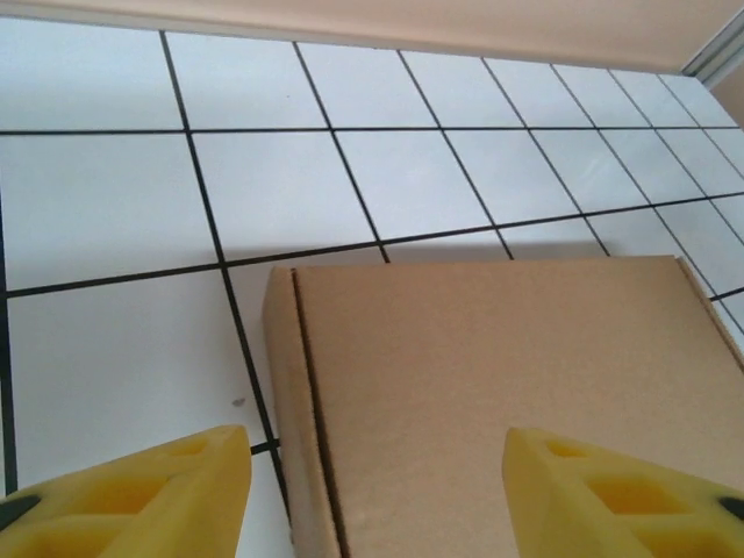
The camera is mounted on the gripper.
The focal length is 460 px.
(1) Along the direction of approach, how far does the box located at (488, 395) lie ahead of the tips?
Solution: ~96 millimeters.
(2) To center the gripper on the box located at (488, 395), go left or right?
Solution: Right.
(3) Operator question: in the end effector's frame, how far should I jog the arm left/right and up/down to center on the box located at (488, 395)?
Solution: Right: 52 millimeters and down: 68 millimeters.
